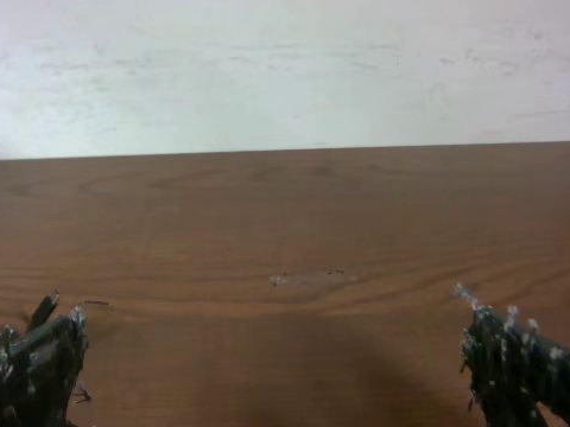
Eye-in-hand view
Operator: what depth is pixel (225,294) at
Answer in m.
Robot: about 0.341 metres
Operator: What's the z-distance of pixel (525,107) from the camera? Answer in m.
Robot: about 0.607 metres
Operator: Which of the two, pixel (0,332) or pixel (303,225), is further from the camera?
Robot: pixel (303,225)
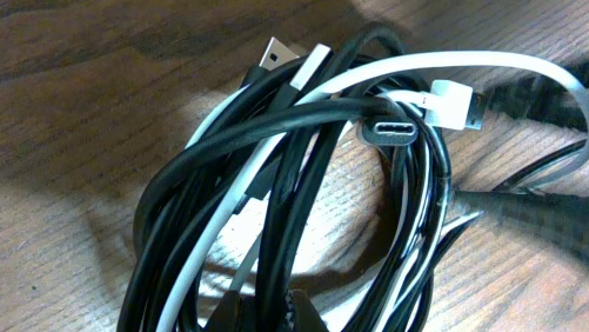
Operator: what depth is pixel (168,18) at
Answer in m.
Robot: about 0.113 metres
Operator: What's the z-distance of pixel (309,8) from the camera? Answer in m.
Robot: about 0.129 metres
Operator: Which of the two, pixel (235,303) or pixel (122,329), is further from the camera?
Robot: pixel (122,329)
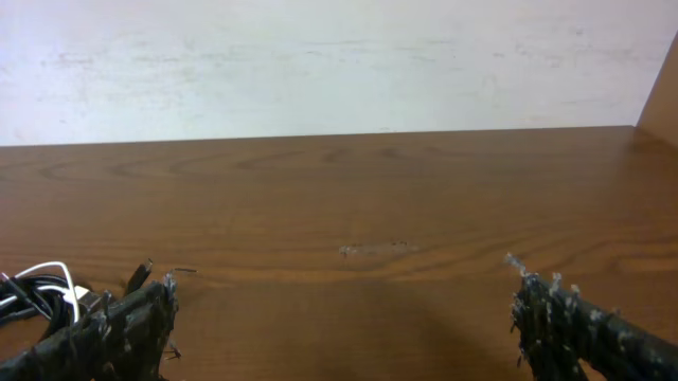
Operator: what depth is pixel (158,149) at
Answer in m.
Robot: about 0.586 metres
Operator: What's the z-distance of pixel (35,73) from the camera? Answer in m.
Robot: about 0.559 metres
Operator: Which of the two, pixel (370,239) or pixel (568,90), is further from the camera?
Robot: pixel (568,90)
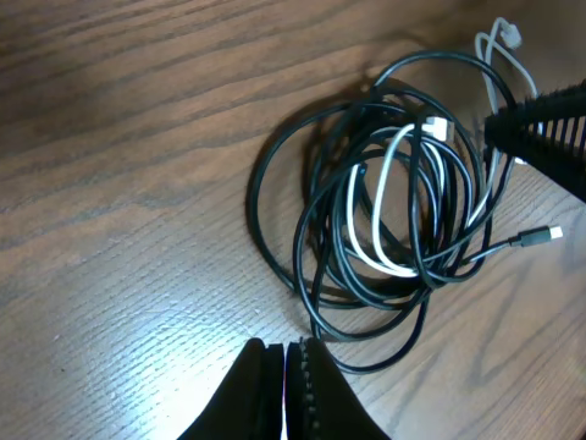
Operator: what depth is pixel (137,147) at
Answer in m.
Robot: about 0.189 metres
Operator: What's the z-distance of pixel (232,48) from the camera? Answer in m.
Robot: about 0.208 metres
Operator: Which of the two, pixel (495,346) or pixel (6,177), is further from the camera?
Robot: pixel (495,346)
